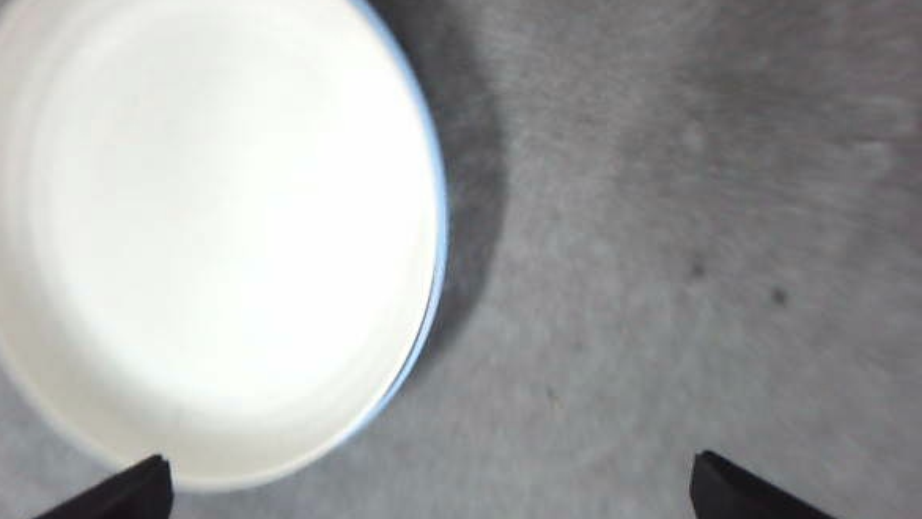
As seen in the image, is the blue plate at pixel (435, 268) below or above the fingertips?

above

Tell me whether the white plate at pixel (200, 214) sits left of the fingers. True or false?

true

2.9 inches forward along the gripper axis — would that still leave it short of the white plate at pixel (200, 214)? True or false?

true

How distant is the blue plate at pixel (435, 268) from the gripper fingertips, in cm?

12.6 centimetres

